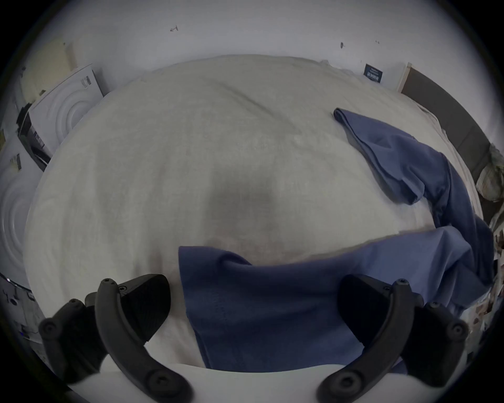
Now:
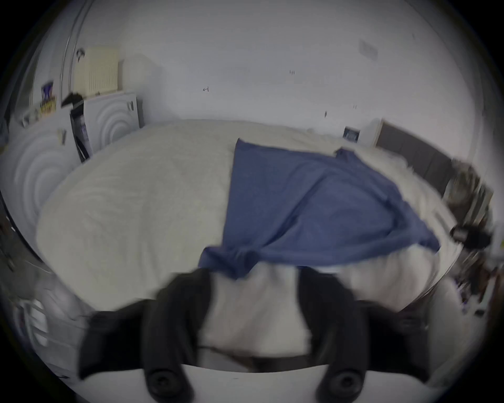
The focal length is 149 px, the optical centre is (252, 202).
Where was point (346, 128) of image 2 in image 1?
[367, 65]
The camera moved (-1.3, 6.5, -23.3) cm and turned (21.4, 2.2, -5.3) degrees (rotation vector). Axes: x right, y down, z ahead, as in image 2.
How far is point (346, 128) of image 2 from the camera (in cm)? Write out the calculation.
In image 1: (367, 65)
Lens distortion: too large to triangulate
Depth ≈ 106.0 cm
